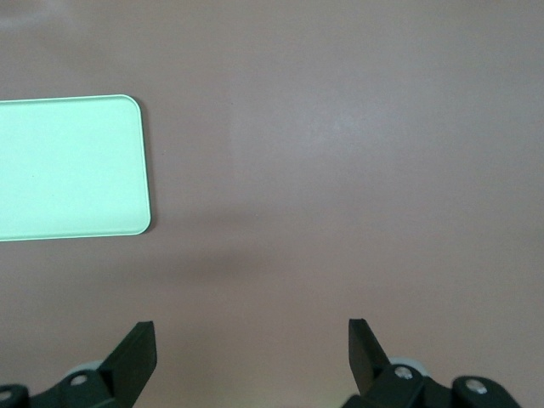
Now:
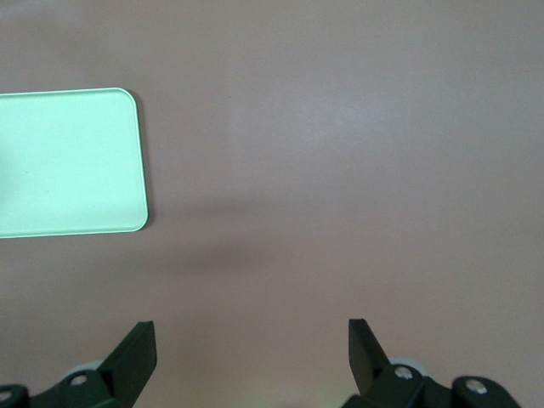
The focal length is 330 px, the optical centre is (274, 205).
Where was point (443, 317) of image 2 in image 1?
[442, 321]
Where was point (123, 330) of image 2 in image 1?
[124, 334]
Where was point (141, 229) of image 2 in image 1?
[143, 232]
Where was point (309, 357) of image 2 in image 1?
[309, 361]
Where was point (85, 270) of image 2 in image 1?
[87, 274]
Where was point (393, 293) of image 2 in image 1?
[392, 297]
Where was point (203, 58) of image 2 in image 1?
[206, 66]
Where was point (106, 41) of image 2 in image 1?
[112, 49]
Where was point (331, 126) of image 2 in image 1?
[330, 132]
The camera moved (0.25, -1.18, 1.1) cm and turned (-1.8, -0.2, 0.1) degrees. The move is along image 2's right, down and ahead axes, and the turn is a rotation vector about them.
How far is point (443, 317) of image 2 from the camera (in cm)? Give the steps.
Same point in image 1: (442, 321)
Lens distortion: small
Corrected for the turn = (442, 321) rotated by (1.8, 0.2, -0.1) degrees = (442, 309)
Disparity in y = 309 - 317 = -8 px, too small to triangulate
Depth by eye ≈ 65.5 cm
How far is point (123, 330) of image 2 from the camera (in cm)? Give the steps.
Same point in image 1: (124, 334)
Lens distortion: small
Corrected for the turn = (124, 334) rotated by (1.8, 0.2, -0.1) degrees = (127, 322)
Disparity in y = 322 - 330 = -8 px, too small to triangulate
Depth by eye ≈ 66.5 cm
